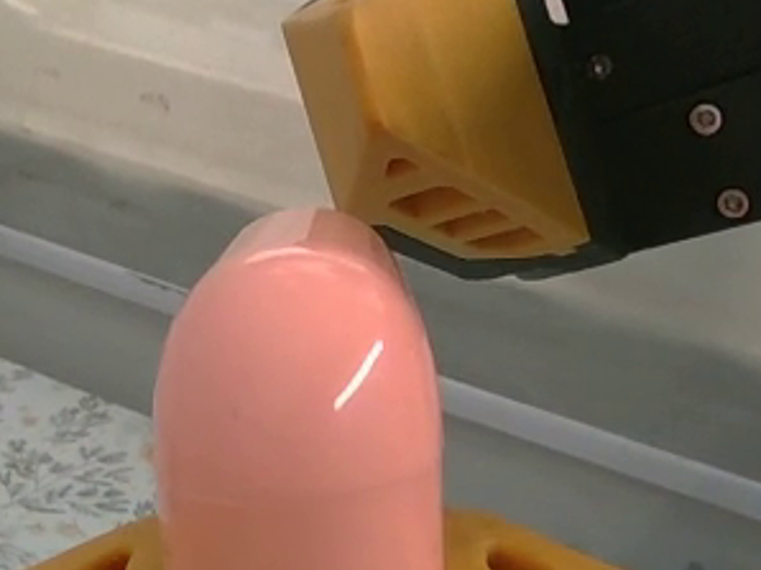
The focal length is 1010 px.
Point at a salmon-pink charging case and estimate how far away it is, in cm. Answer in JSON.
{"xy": [297, 420], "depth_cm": 6.6}
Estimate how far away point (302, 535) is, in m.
0.066
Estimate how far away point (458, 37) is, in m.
0.141
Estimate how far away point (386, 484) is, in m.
0.067
